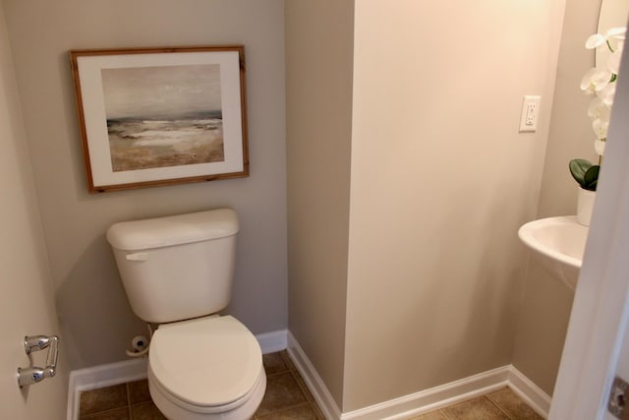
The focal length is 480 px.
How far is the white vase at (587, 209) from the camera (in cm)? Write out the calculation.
Opposite edges: (587, 190), (581, 224)
Actual span ≈ 11.4 cm
Span in pixels = sqrt((587 - 581)^2 + (224 - 190)^2) = 35 px
Depth = focal length * actual span / span in pixels = 480 * 11.4 / 35 = 156.3 cm
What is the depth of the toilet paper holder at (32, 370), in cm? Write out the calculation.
Opposite edges: (37, 335), (37, 383)
Actual span ≈ 11.0 cm
Span in pixels = 383 - 335 = 48 px
Depth = focal length * actual span / span in pixels = 480 * 11.0 / 48 = 110.0 cm
